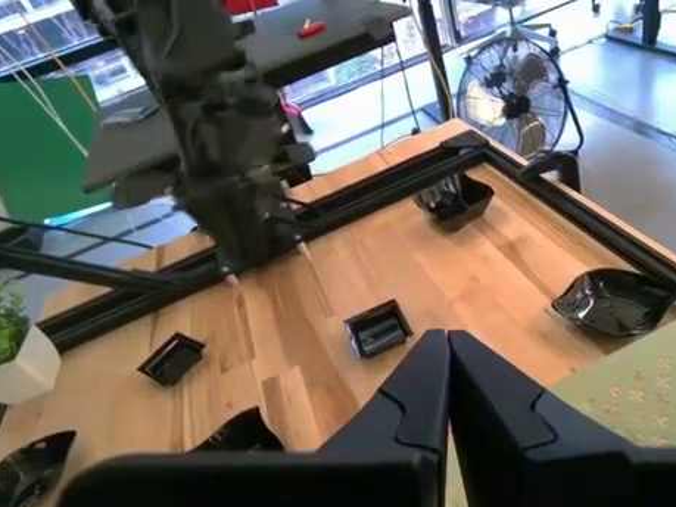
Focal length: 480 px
Q1. what depth is the glossy black wavy-edged plate seen at x=614, y=301 at
Answer in centimetres. Round it. Return JSON.
A1. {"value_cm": 45}

Q2. How wide does the glossy black wavy-edged plate seen at x=614, y=301 measure? Answer in centimetres. Round it. Return JSON.
A2. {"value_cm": 9}

